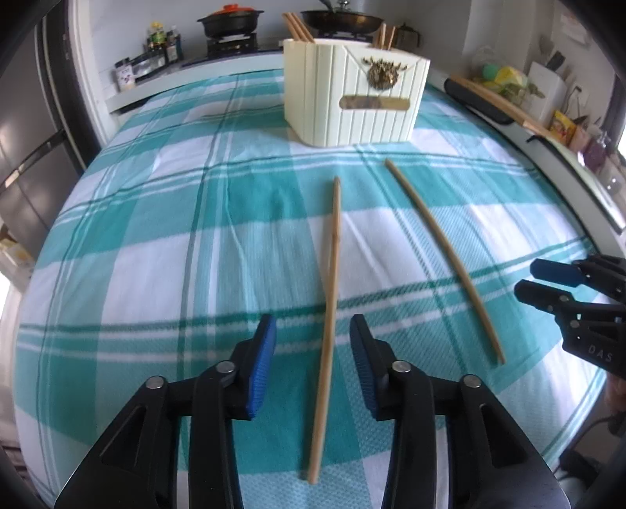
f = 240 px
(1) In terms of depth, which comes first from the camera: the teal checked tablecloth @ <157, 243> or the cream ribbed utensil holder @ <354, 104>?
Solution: teal checked tablecloth
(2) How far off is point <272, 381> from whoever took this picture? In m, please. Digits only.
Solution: 0.121
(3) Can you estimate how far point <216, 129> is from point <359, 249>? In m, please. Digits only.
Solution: 0.274
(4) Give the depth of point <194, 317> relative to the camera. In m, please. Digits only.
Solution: 0.140
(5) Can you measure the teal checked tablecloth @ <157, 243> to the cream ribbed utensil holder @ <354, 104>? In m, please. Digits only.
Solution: 0.239
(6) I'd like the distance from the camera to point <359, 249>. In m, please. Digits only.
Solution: 0.175
